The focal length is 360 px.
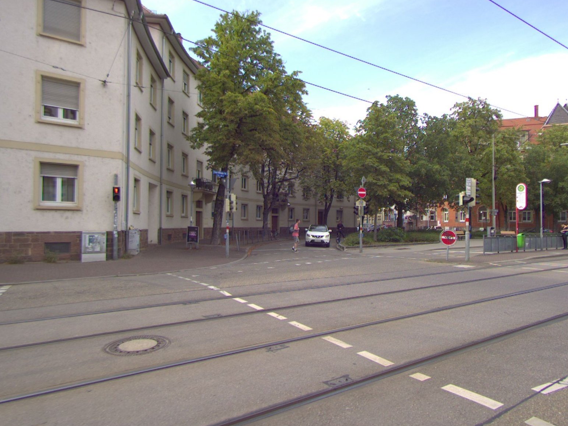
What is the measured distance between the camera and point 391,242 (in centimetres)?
2607

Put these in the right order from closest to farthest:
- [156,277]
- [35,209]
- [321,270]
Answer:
[156,277], [321,270], [35,209]

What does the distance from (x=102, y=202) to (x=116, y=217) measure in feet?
2.56

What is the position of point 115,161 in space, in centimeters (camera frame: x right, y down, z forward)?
(-668, -194, 1470)

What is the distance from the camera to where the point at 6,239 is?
505 inches

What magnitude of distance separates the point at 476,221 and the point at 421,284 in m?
57.4

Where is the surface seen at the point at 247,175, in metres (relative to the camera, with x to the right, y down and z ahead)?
(-3.57, -3.50, 35.62)

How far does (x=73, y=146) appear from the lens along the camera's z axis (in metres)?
14.0

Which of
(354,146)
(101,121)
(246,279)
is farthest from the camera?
(354,146)

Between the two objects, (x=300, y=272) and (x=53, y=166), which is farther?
(x=53, y=166)

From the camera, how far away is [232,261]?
1583cm

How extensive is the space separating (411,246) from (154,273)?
1827 centimetres

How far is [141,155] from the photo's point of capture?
1958 cm

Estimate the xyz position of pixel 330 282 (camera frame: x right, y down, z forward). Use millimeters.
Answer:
(1177, 1716, 9211)

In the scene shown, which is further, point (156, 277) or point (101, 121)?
point (101, 121)

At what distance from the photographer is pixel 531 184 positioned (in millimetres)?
43313

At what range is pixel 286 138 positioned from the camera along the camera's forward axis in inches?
967

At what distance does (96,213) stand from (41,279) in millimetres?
4112

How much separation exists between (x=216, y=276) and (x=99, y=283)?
292 centimetres

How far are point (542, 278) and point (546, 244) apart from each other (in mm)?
15275

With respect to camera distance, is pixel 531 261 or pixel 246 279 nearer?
pixel 246 279

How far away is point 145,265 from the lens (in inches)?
535

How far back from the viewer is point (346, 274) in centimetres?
1038
